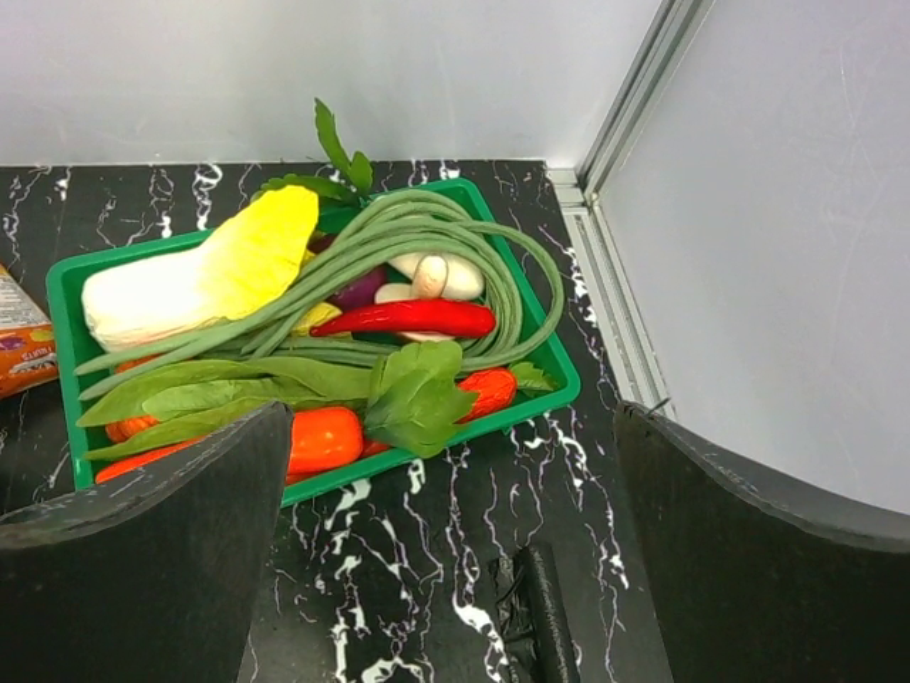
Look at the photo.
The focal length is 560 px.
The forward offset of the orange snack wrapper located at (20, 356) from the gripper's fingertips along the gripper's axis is 19.1 centimeters.
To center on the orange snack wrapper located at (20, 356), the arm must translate left.
